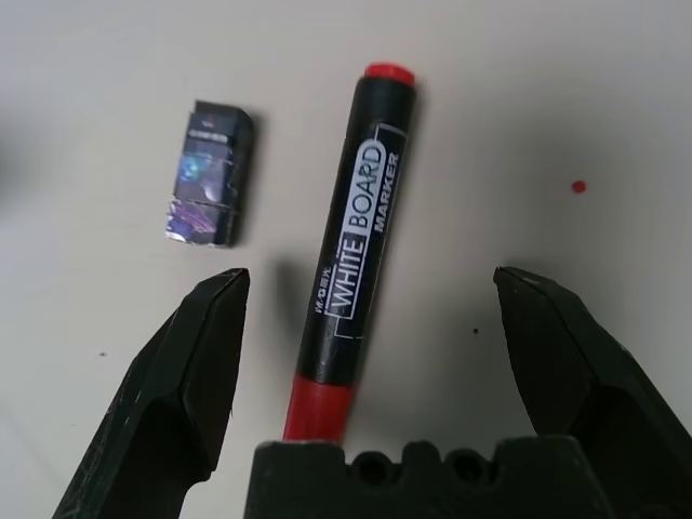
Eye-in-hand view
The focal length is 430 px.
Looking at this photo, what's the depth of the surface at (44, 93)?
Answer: around 0.144m
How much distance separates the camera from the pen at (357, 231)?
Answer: around 0.120m
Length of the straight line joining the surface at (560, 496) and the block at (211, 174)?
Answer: around 0.111m
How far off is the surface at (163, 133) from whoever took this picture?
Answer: around 0.139m
